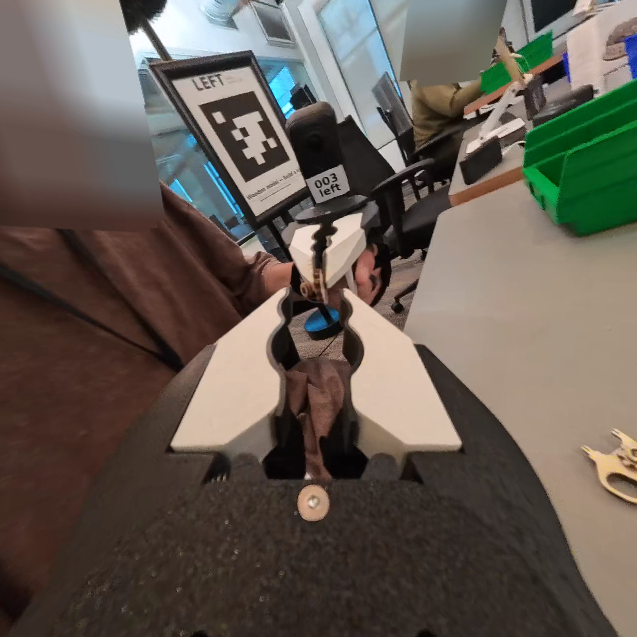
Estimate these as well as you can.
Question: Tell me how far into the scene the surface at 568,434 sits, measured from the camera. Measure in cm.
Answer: 17.2 centimeters

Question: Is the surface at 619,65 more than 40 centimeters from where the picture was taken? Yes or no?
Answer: yes

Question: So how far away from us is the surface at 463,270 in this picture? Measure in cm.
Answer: 38.9 centimeters

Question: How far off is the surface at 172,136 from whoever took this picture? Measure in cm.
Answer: 328.4 centimeters

